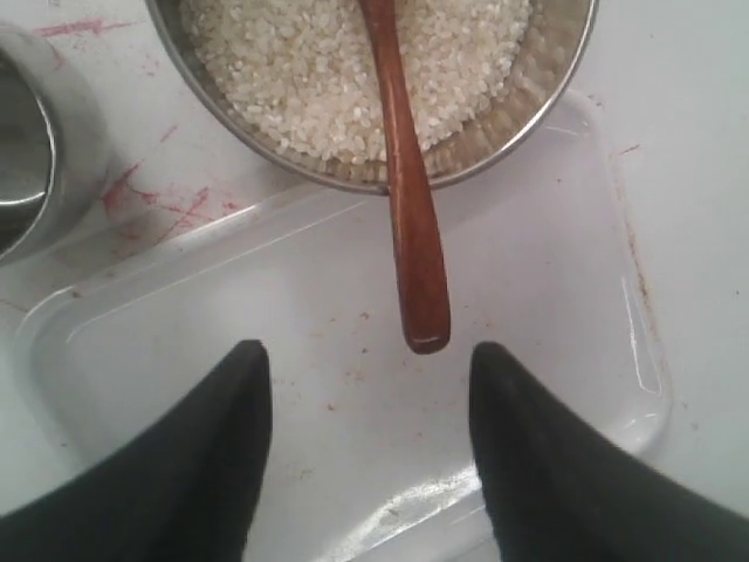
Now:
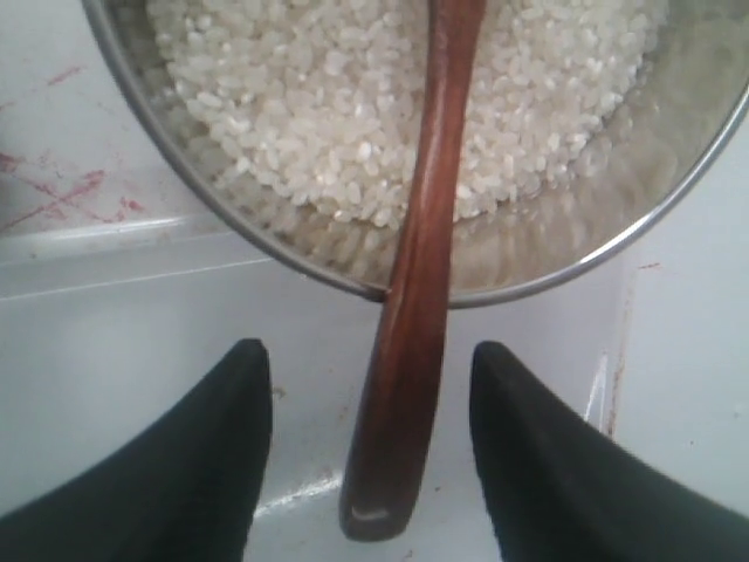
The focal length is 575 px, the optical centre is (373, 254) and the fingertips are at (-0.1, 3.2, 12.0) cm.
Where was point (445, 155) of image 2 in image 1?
[396, 91]
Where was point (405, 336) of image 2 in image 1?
[406, 208]
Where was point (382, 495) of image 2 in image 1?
[426, 324]
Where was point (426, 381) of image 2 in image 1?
[428, 232]
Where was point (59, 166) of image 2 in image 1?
[180, 192]
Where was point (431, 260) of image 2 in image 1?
[407, 158]
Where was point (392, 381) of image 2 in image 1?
[406, 237]
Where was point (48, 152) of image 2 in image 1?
[172, 185]
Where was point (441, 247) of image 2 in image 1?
[412, 148]
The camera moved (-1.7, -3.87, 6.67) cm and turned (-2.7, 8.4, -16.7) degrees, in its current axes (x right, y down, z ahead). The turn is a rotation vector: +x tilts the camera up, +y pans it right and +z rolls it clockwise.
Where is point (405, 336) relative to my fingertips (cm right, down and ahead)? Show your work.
Same point in image 1: (406, 208)
Lens distortion: small
With the camera's turn undone = (406, 208) rotated by (2.7, -8.4, 16.7) degrees = (339, 180)
Parallax in y = 180 - 336 = -156 px
Pixels from centre = 180 - 254 = -74 px
Depth = (focal length × move down - pixels from centre × move ahead) / parallax = (575 × (-3.87) - (-74) × 6.67) / (-156) = (-2225.25 - (-493.58)) / (-156) = -1731.67 / (-156) = 11.1 cm
Right of the camera = (x - centre x) × depth / focal length = (405 - 373) × 11.1 / 575 = 0.6 cm
Down from the camera = (y - centre y) × depth / focal length = (336 - 254) × 11.1 / 575 = 1.6 cm
Offset = (right, down, depth) - fingertips = (0.6, 1.6, 11.1) - (-0.1, 3.2, 12.0) = (0.7, -1.6, -0.9) cm
Would closing now pinch that exact spot? maybe
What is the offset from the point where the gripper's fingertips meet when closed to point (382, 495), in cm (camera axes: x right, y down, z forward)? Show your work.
Same point in image 1: (426, 324)
Lens distortion: small
With the camera's turn undone = (426, 324) rotated by (2.7, -8.4, 16.7) degrees = (324, 297)
Parallax in y = 297 - 495 = -198 px
Pixels from centre = 297 - 254 = 43 px
Depth = (focal length × move down - pixels from centre × move ahead) / parallax = (575 × (-3.87) - 43 × 6.67) / (-198) = (-2225.25 - 286.81) / (-198) = -2512.06 / (-198) = 12.7 cm
Right of the camera = (x - centre x) × depth / focal length = (382 - 373) × 12.7 / 575 = 0.2 cm
Down from the camera = (y - centre y) × depth / focal length = (495 - 254) × 12.7 / 575 = 5.3 cm
Offset = (right, down, depth) - fingertips = (0.2, 5.3, 12.7) - (-0.1, 3.2, 12.0) = (0.3, 2.1, 0.7) cm
Would closing now pinch that exact spot? no
